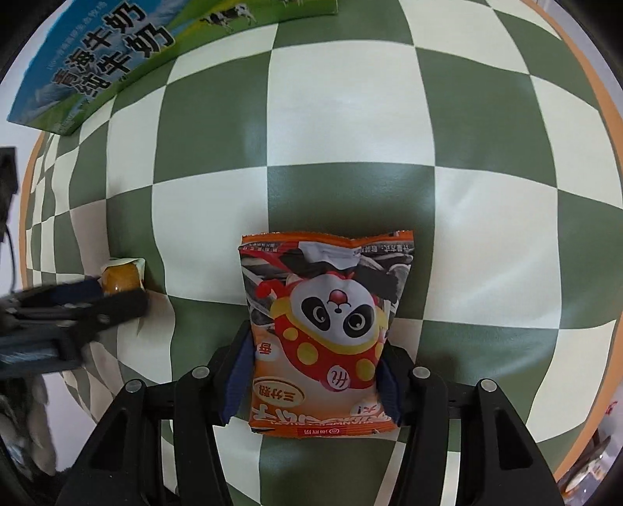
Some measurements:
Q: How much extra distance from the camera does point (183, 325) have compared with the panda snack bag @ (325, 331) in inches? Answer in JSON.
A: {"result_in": 1.9}
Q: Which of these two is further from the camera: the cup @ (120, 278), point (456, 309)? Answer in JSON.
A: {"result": "cup @ (120, 278)"}
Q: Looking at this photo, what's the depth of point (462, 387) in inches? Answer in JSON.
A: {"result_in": 2.7}
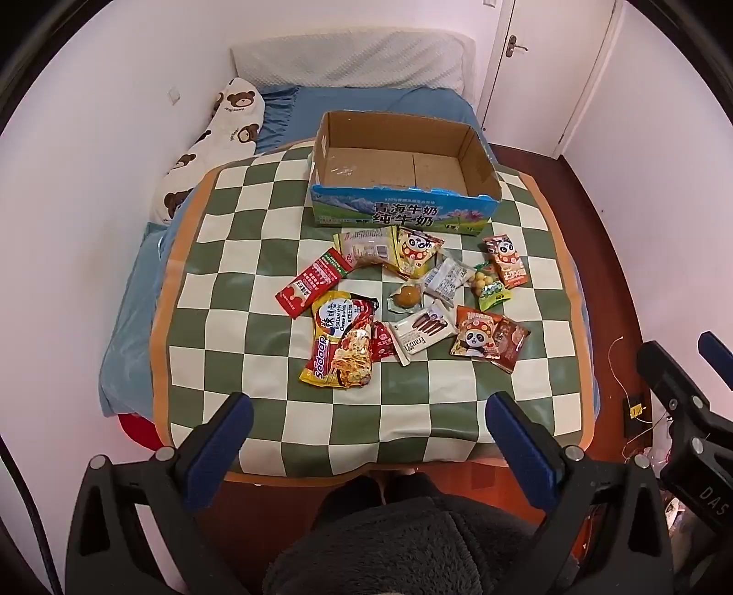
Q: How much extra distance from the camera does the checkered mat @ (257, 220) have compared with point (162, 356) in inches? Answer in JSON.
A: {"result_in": 3.1}
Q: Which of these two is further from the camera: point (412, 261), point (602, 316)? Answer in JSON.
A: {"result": "point (602, 316)"}
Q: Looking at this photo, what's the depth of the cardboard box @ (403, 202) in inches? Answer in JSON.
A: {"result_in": 11.5}
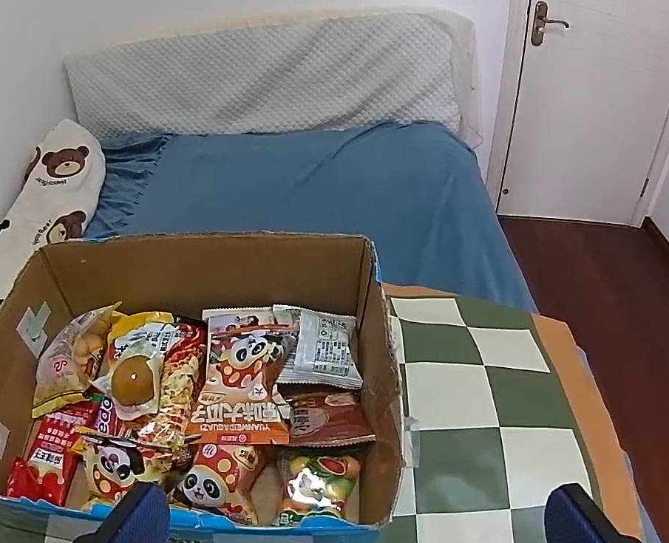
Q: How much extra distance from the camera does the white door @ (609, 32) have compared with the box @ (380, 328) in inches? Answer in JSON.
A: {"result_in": 39.2}
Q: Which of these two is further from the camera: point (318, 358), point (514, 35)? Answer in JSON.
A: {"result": "point (514, 35)"}
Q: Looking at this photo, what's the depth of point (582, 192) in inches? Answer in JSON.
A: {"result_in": 72.4}
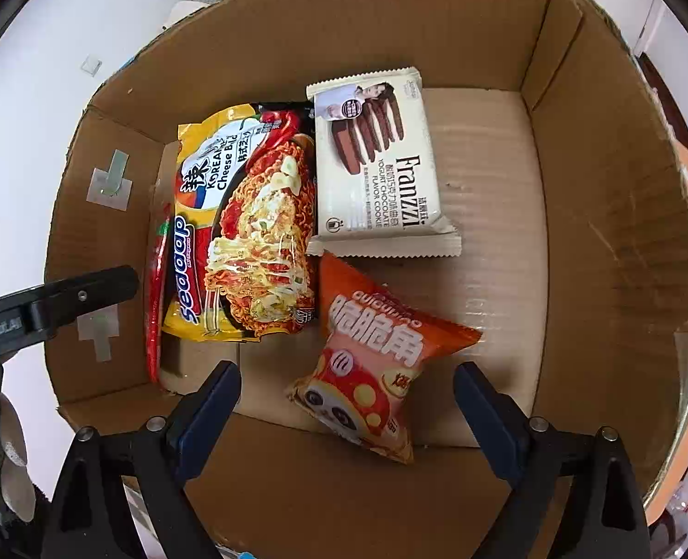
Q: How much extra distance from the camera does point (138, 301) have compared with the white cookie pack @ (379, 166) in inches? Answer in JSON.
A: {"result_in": 3.1}
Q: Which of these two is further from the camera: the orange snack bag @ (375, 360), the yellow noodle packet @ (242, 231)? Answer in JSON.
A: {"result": "yellow noodle packet"}
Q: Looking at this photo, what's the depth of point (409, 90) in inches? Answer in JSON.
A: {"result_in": 5.0}
